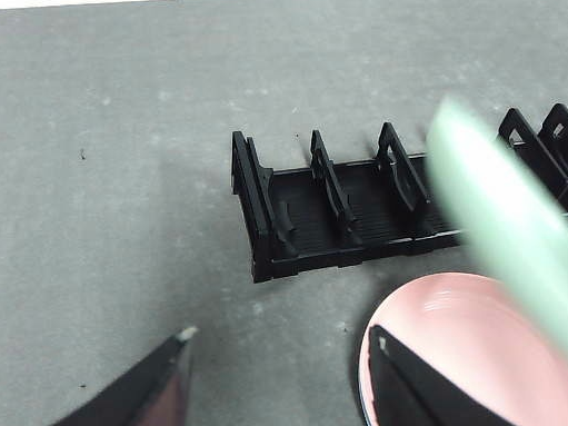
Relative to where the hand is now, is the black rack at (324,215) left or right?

right

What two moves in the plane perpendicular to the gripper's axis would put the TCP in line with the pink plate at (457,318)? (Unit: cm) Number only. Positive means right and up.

[15.5, -16.7]

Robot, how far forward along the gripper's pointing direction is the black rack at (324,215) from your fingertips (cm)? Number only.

36.9

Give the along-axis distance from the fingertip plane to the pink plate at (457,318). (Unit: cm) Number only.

28.8

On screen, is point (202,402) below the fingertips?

yes

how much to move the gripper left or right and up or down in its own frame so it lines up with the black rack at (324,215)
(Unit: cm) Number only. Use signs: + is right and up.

[4.1, -9.9]

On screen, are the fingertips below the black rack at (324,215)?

yes

